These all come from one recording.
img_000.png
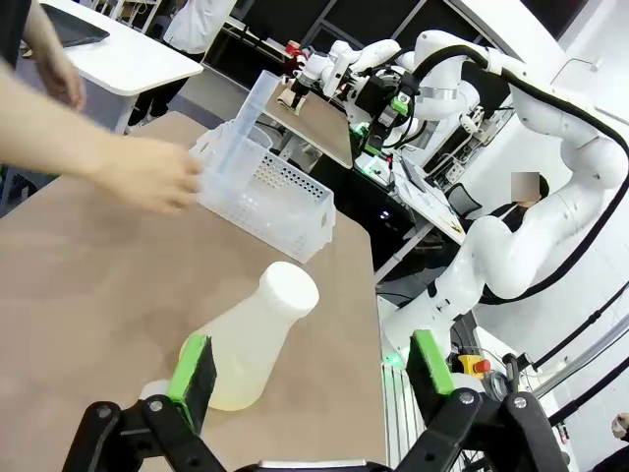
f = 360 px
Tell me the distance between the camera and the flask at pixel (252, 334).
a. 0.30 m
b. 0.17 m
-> a
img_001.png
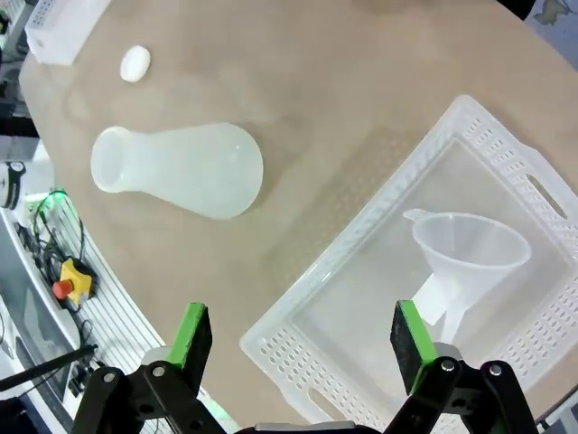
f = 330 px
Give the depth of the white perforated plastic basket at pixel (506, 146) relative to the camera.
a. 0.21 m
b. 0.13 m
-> a
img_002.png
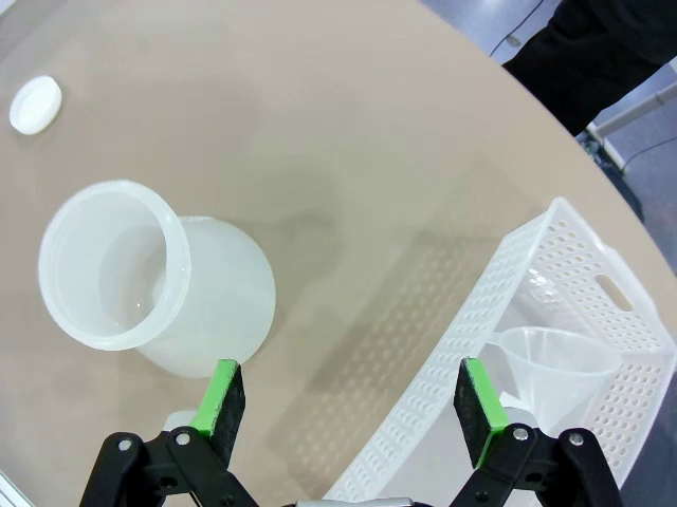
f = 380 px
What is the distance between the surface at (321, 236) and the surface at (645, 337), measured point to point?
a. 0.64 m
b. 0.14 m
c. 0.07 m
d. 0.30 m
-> d
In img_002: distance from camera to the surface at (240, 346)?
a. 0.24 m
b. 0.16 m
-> a
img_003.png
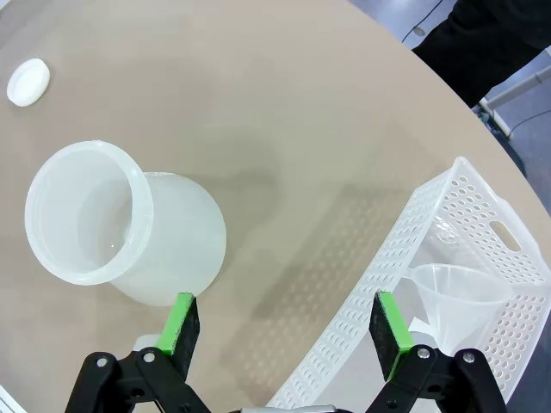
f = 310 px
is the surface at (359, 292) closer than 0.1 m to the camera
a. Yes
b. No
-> b
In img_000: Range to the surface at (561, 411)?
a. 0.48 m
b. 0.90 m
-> a
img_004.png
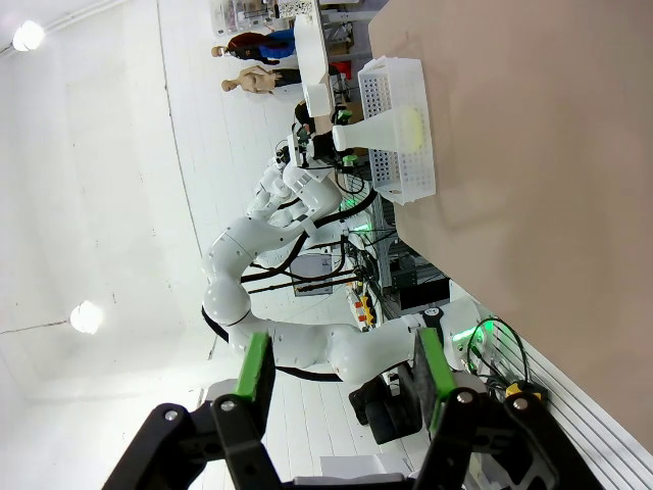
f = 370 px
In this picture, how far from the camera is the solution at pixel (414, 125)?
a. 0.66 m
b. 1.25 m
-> a
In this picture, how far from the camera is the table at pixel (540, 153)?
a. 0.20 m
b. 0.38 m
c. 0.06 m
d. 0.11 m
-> b
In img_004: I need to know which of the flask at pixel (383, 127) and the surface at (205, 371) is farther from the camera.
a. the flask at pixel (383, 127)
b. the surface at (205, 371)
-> b
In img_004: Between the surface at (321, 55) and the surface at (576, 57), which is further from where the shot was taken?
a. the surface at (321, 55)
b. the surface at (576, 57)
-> a
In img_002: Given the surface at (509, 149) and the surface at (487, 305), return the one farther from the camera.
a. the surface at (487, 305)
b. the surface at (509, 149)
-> b
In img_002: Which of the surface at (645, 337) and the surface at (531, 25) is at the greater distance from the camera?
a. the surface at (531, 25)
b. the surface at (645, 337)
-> a
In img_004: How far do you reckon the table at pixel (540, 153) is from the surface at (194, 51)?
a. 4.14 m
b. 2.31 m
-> a
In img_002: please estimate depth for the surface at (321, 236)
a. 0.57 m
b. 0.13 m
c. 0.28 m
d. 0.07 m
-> c
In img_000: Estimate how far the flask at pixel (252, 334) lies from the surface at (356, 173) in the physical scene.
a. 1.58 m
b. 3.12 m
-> a
